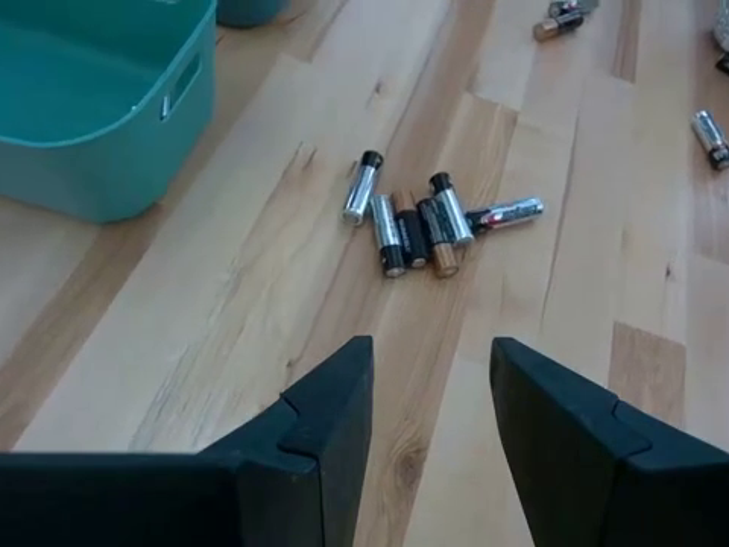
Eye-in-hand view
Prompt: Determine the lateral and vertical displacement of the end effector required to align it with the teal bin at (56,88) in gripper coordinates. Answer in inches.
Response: left 8.6 / up 2.5

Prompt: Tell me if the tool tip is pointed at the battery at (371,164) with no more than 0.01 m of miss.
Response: No

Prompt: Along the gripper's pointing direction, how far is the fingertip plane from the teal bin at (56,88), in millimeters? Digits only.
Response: 226

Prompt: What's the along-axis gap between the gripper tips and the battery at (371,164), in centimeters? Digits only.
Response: 21.0

